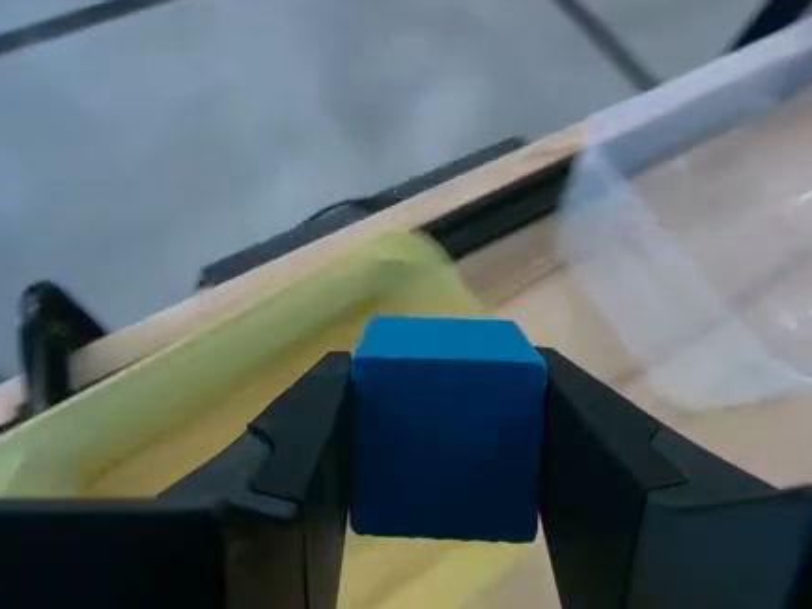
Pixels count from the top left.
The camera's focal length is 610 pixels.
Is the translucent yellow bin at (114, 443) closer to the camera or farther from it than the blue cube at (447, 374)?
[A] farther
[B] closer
[A] farther

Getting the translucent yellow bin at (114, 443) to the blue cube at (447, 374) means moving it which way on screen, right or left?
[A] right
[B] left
[A] right

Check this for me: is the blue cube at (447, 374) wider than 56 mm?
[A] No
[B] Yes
[A] No

